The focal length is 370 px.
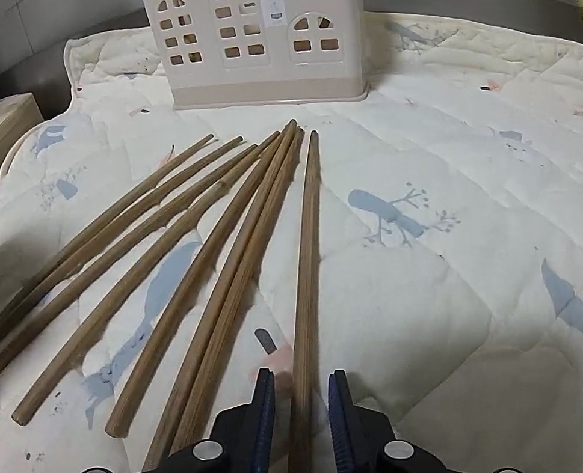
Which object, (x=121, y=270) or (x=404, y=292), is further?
(x=121, y=270)

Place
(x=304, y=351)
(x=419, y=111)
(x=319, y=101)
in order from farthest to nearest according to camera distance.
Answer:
(x=319, y=101)
(x=419, y=111)
(x=304, y=351)

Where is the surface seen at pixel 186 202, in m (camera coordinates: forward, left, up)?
(0.218, 0.063, 0.021)

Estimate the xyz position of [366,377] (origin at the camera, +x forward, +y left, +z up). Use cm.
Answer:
(12.3, -2.7, -5.0)

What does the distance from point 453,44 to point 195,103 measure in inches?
10.60

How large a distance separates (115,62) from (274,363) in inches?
17.56

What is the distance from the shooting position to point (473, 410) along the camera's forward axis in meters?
0.11

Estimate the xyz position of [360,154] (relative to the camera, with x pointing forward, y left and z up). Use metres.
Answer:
(0.234, -0.044, 0.054)

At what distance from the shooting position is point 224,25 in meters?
0.28

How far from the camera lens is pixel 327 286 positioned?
156 millimetres

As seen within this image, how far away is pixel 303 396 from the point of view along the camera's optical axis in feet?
0.39

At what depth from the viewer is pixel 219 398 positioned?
12.3cm

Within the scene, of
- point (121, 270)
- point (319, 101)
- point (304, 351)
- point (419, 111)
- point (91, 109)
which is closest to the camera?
point (304, 351)

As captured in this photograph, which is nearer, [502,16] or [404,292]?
[404,292]

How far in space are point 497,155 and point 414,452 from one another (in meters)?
0.22

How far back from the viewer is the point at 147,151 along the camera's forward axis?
0.29 meters

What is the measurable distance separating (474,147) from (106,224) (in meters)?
0.25

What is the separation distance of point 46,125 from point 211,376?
42.5 cm

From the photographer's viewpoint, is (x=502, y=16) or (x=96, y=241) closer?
(x=96, y=241)

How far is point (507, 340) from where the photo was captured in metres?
0.12

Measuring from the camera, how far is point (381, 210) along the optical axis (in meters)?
0.19

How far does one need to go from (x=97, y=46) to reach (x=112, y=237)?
1.128 ft

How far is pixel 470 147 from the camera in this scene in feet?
0.76
